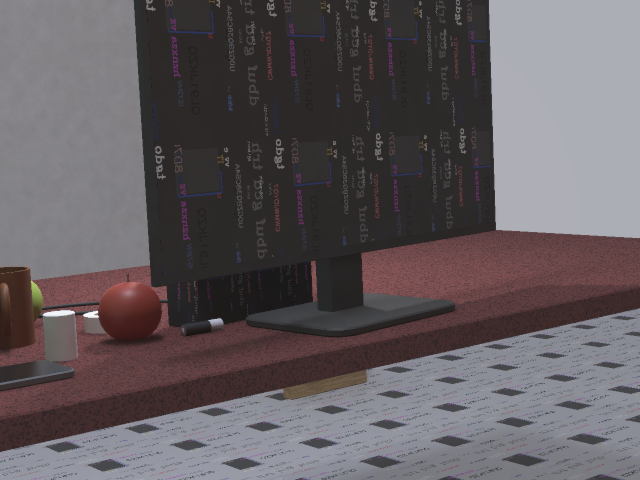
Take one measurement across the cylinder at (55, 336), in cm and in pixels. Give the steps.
Actual span ~ 3.3 cm
Endpoints: (44, 337), (76, 335)
Span in the image = sqrt((76 - 44)**2 + (337 - 335)**2) = 32 px
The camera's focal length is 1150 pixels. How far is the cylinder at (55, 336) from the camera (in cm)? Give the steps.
Distance from the camera = focal length * actual span / span in the image = 1150 * 3.3 / 32 = 118.6 cm
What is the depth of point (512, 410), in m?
3.289
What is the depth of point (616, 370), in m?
3.732
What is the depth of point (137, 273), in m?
1.908
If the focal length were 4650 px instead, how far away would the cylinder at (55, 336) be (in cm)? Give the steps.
Distance from the camera = focal length * actual span / span in the image = 4650 * 3.3 / 32 = 479.5 cm
